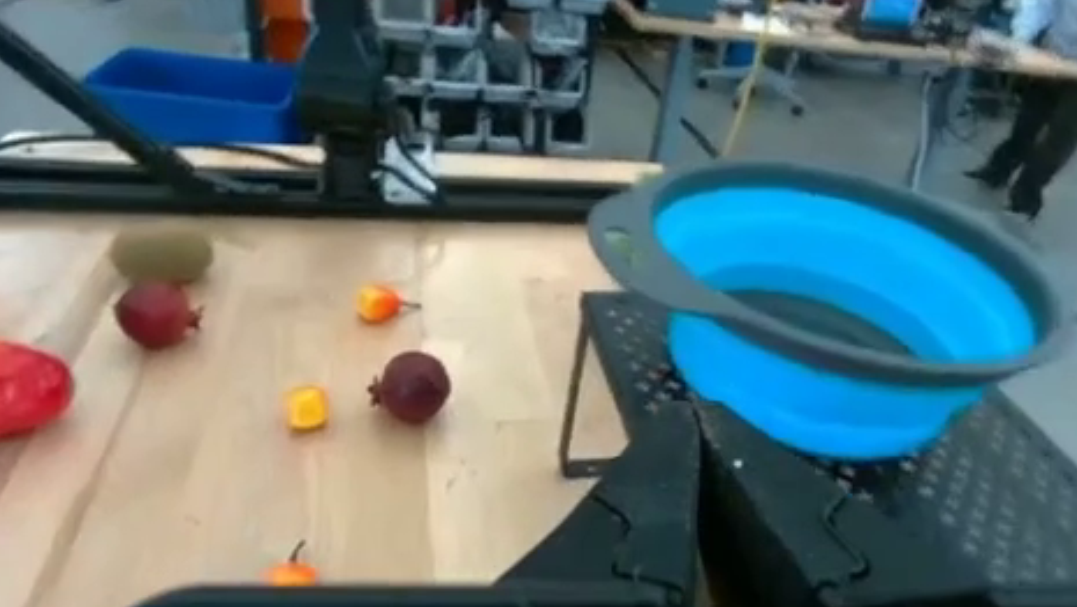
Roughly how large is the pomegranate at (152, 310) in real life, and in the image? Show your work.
Physical size ≈ 5.0 cm
Edges: (132, 288), (180, 342)
Size in pixels = sqrt((180 - 132)^2 + (342 - 288)^2) = 72 px
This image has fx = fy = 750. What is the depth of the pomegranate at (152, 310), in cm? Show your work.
Distance from the camera = focal length * physical size / size in pixels = 750 * 5.0 / 72 = 52.1 cm
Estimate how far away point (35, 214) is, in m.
0.675
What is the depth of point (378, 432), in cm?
50.8
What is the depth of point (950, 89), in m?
3.294
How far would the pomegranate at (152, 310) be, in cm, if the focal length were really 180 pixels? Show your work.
Distance from the camera = focal length * physical size / size in pixels = 180 * 5.0 / 72 = 12.5 cm
